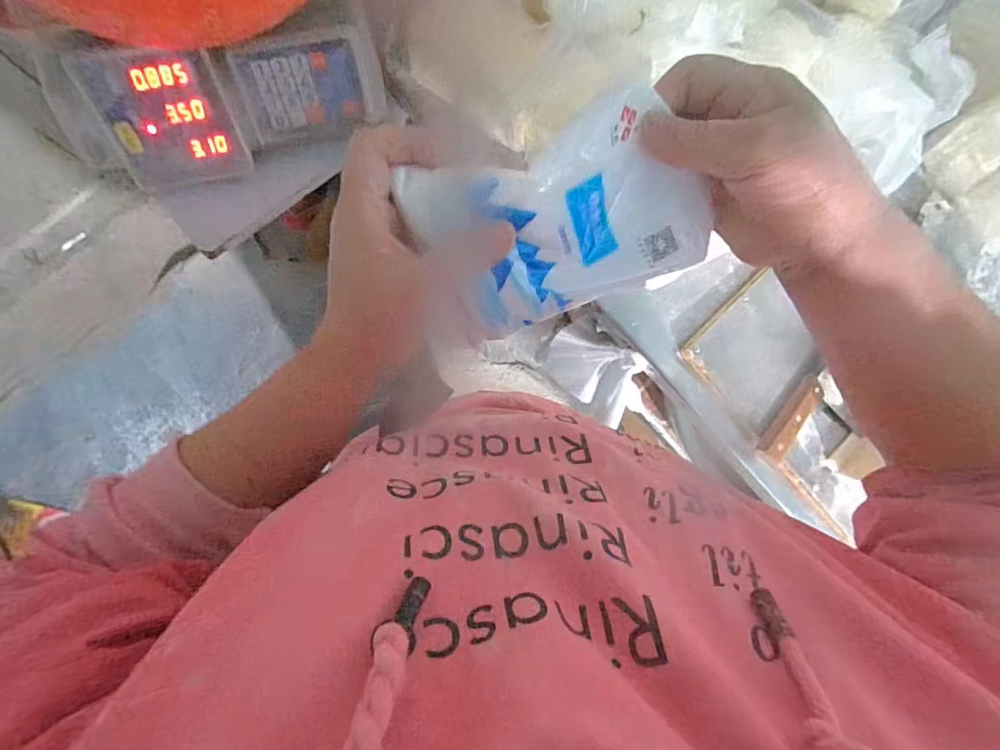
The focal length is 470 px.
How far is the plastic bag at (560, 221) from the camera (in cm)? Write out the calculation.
Opposite edges: (396, 205), (663, 106)
Physical size ~ 15.1 cm
Size in the image = sqrt((663 - 396)**2 + (205 - 106)**2) = 285 px
Depth = focal length * physical size / size in the image = 470 * 15.1 / 285 = 24.9 cm
